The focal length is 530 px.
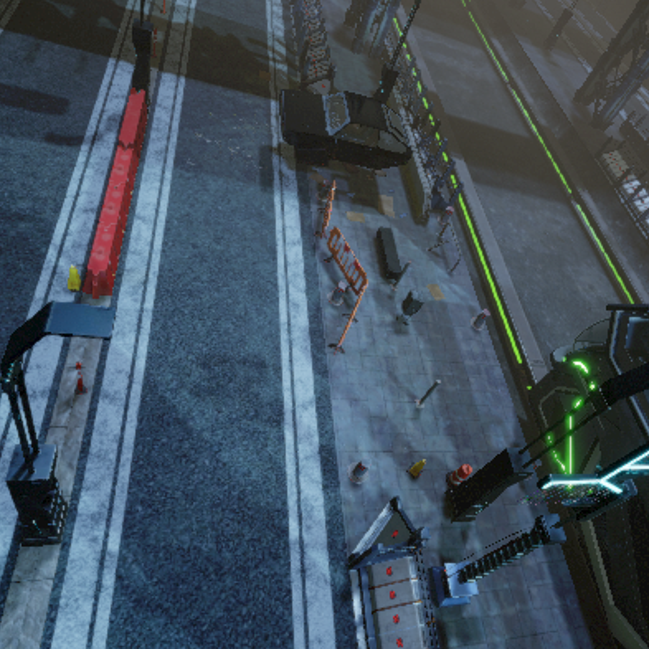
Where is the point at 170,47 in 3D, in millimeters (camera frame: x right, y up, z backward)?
(-5219, 9705, -18855)

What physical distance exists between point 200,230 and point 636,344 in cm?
1075

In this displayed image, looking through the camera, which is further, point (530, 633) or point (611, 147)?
point (611, 147)

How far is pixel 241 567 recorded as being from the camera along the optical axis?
957 cm

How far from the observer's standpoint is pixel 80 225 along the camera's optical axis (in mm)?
13055

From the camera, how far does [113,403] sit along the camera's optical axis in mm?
10715

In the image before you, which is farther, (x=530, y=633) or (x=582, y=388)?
(x=582, y=388)

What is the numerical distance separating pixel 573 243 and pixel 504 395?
36.1ft

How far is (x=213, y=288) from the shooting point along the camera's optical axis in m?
13.0

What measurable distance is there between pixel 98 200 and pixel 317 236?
556 cm

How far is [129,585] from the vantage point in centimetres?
902

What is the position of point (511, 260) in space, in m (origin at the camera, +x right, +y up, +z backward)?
(7.10, 2.46, -19.13)

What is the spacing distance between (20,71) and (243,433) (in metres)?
12.4

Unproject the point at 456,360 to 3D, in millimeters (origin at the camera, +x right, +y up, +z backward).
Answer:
(3583, -945, -13817)

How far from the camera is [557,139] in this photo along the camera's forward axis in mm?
26312

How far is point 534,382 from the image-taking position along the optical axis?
14.7 m

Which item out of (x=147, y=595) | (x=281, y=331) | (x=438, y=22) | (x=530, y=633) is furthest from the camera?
(x=438, y=22)

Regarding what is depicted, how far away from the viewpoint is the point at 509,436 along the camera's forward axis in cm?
1280

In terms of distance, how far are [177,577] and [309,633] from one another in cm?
239

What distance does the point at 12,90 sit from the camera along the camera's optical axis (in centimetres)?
1516

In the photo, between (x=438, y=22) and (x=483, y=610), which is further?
(x=438, y=22)

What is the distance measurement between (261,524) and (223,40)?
701 inches

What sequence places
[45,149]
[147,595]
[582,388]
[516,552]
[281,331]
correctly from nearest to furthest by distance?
1. [516,552]
2. [147,595]
3. [582,388]
4. [281,331]
5. [45,149]
